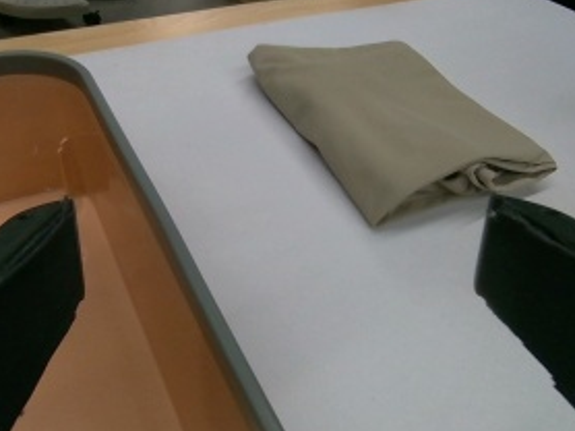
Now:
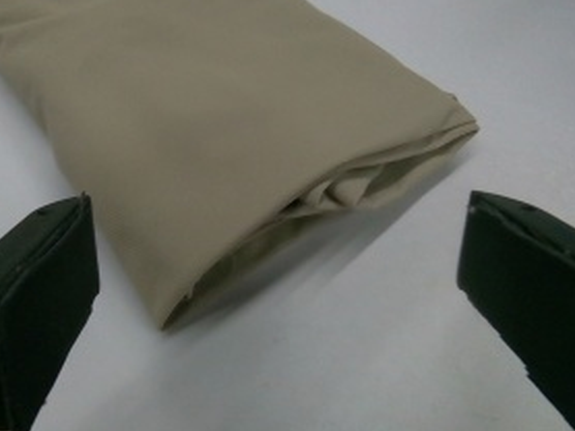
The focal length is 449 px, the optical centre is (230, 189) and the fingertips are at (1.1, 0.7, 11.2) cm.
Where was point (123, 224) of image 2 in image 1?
[365, 167]
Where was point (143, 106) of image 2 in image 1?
[366, 116]
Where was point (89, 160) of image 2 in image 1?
[341, 136]
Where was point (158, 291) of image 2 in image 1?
[382, 200]
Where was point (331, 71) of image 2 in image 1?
[469, 121]
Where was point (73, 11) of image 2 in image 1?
[317, 62]
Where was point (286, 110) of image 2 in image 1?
[447, 133]
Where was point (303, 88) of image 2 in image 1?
[453, 126]
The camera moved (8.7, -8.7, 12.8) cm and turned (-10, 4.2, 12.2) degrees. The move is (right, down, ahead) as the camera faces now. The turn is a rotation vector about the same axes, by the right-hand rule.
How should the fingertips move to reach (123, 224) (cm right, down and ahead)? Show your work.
Same point in image 1: (365, 167)
Lens distortion: small
With the camera's turn undone = (365, 167) rotated by (10, -4.2, -12.2) degrees = (317, 63)
Disparity in x = 317 - 123 = 194 px
Pixels from centre = 317 - 230 = 87 px
Depth = (focal length * move right - pixels from centre * move ahead) / disparity = (449 * 8.7 - 87 * 12.8) / 194 = (3906.3 - 1113.6) / 194 = 2792.7 / 194 = 14.4 cm
Right of the camera = (x - centre x) * depth / focal length = (123 - 230) * 14.4 / 449 = -3.4 cm
Down from the camera = (y - centre y) * depth / focal length = (224 - 189) * 14.4 / 449 = 1.1 cm
Offset = (right, down, depth) - fingertips = (-3.4, 1.1, 14.4) - (1.1, 0.7, 11.2) = (-4.5, 0.4, 3.2) cm
Between the fingers? no
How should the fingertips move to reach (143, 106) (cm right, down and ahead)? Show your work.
Same point in image 1: (366, 116)
Lens distortion: small
With the camera's turn undone = (366, 116) rotated by (10, -4.2, -12.2) degrees = (309, 10)
Disparity in x = 309 - 143 = 166 px
Pixels from centre = 309 - 230 = 79 px
Depth = (focal length * move right - pixels from centre * move ahead) / disparity = (449 * 8.7 - 79 * 12.8) / 166 = (3906.3 - 1011.2) / 166 = 2895.1 / 166 = 17.4 cm
Right of the camera = (x - centre x) * depth / focal length = (143 - 230) * 17.4 / 449 = -3.4 cm
Down from the camera = (y - centre y) * depth / focal length = (106 - 189) * 17.4 / 449 = -3.2 cm
Offset = (right, down, depth) - fingertips = (-3.4, -3.2, 17.4) - (1.1, 0.7, 11.2) = (-4.5, -3.9, 6.2) cm
Between the fingers? no
